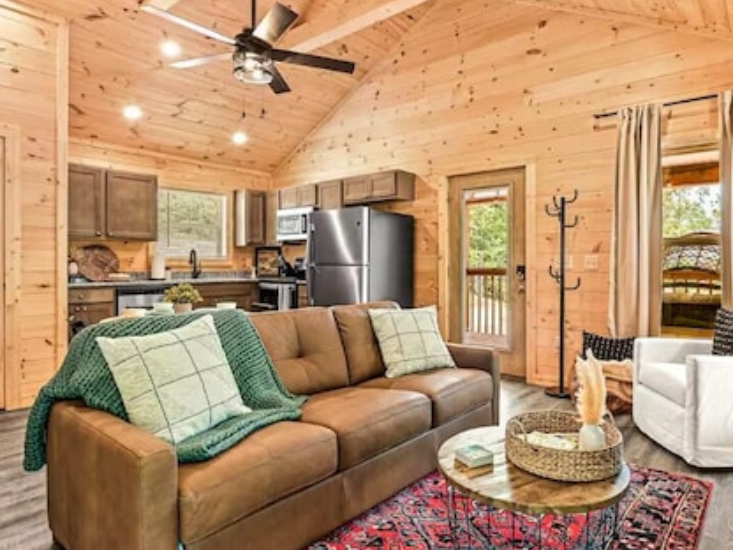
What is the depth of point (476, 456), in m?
1.884
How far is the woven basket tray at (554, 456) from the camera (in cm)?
175.7
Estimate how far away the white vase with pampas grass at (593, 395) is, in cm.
186.0
